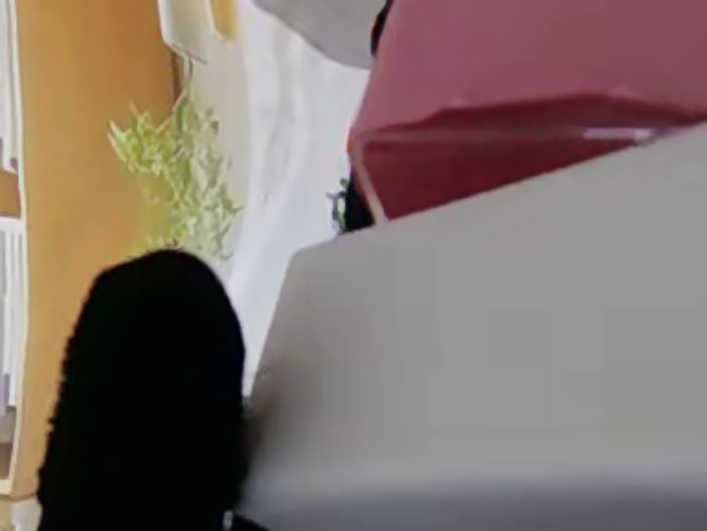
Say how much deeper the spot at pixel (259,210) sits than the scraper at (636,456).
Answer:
Around 71.0 cm
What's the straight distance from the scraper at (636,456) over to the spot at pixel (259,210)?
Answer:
Around 71.8 cm
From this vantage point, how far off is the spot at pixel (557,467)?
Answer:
Around 6.9 cm
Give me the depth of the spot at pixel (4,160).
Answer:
Around 49.3 cm
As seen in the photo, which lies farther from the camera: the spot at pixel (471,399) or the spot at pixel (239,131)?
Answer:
The spot at pixel (239,131)
